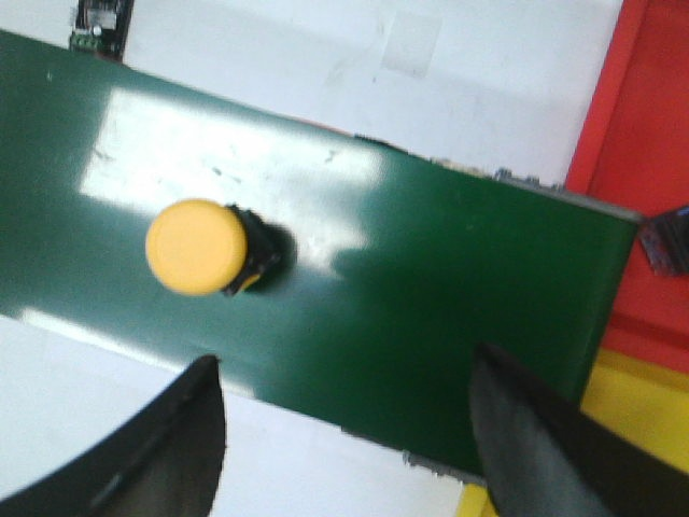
1. What depth does the camera see pixel (351, 19) at in centimetres? Number only.
34.1
2. Depth reading at pixel (644, 209) in centimetres? Number only.
32.4
3. Distance from pixel (554, 114) to pixel (59, 161) in centimetres? Number only.
28.5
4. which of pixel (554, 114) and pixel (130, 150) does the camera see from farther away
pixel (554, 114)
5. How far is it from pixel (130, 150) over to pixel (351, 19) in centimetres? Number only.
16.4
